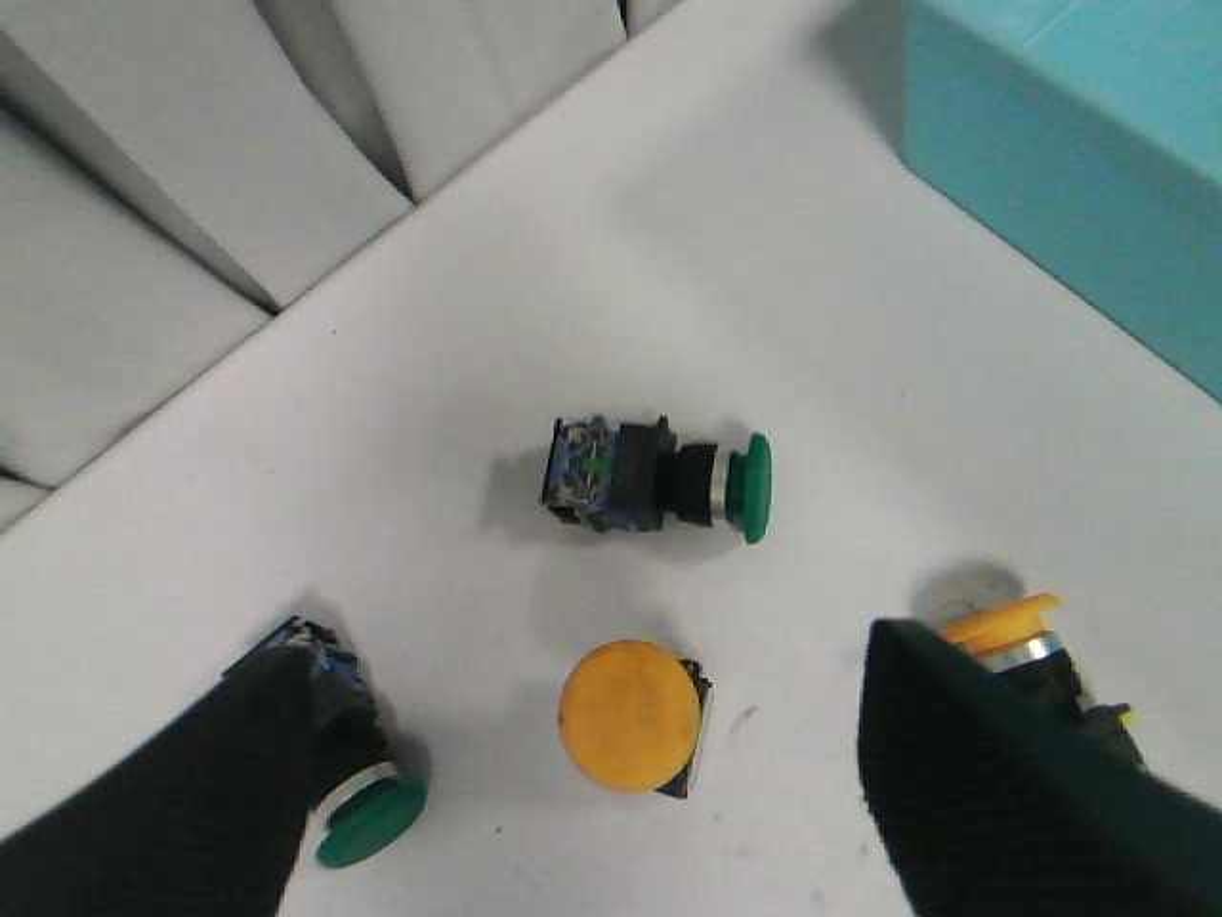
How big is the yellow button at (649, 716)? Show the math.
Actual span ≈ 3.8 cm
Edges: (560, 716), (699, 716)
Apparent span = 699 − 560 = 139 px
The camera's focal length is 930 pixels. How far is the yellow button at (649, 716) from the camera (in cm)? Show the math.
Depth = focal length × actual span / apparent span = 930 × 3.8 / 139 = 25.4 cm
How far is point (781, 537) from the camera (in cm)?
34.1
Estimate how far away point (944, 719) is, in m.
0.089
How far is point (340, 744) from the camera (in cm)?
31.7
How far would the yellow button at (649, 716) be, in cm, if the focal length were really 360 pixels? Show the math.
Depth = focal length × actual span / apparent span = 360 × 3.8 / 139 = 9.8 cm
